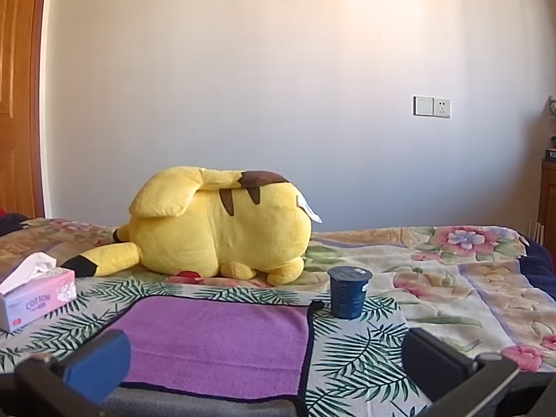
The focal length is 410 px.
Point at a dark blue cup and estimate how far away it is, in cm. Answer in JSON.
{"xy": [348, 281], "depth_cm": 58.9}
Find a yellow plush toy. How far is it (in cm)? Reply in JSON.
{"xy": [211, 223], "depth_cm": 82.0}
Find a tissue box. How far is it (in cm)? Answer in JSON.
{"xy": [35, 298], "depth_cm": 54.5}
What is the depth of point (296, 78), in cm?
169.8
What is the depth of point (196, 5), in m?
1.663
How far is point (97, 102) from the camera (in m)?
1.834
